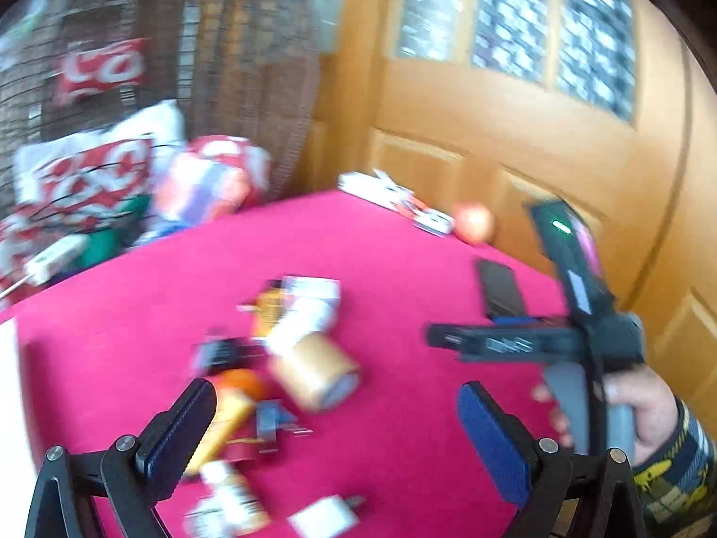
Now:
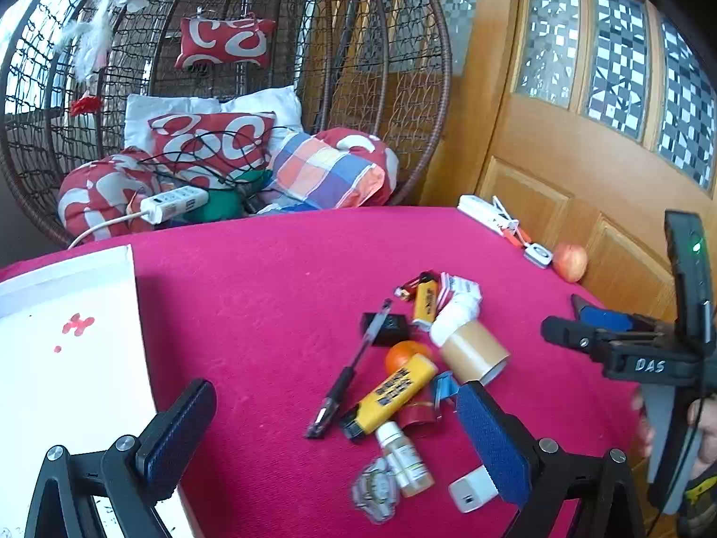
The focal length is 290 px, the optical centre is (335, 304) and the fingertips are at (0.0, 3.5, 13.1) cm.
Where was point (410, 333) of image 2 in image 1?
[242, 357]
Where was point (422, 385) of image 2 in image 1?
[239, 421]
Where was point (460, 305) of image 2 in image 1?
[301, 314]
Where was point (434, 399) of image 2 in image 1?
[255, 434]
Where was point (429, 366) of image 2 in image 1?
[241, 401]
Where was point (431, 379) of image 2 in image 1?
[250, 413]
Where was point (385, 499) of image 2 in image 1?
out of view
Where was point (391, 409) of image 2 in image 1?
[209, 450]
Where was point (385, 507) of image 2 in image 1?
out of view
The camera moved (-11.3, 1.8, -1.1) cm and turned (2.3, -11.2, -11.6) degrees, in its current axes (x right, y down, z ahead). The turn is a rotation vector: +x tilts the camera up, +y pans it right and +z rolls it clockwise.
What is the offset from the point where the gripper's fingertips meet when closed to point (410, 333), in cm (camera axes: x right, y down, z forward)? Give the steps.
Match in image 1: (242, 357)
Lens distortion: small
Without the rotation = (242, 357) rotated by (-2.3, 11.2, 11.6) degrees = (291, 353)
Parallax in x = 291 - 410 = -119 px
Pixels from centre = 291 - 335 = -44 px
Depth = (focal length × move right - pixels from centre × move ahead) / parallax = (290 × (-11.3) - (-44) × (-1.1)) / (-119) = (-3277 - 48.4) / (-119) = -3325.4 / (-119) = 27.9 cm
Right of the camera ≈ 7.4 cm
Down from the camera ≈ 2.8 cm
From the fingertips = (right, down, depth) - fingertips = (7.4, 2.8, 27.9) - (0.0, 3.5, 13.1) = (7.4, -0.7, 14.8) cm
Is that point where the fingertips would close? no
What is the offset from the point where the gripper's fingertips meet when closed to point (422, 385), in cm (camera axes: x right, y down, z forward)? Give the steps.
Match in image 1: (239, 421)
Lens distortion: too large to triangulate
Estimated depth ≈ 20.0 cm
Right of the camera ≈ 6.4 cm
Down from the camera ≈ 5.9 cm
From the fingertips = (right, down, depth) - fingertips = (6.4, 5.9, 20.0) - (0.0, 3.5, 13.1) = (6.4, 2.4, 6.9) cm
Is that point where the fingertips would close? no
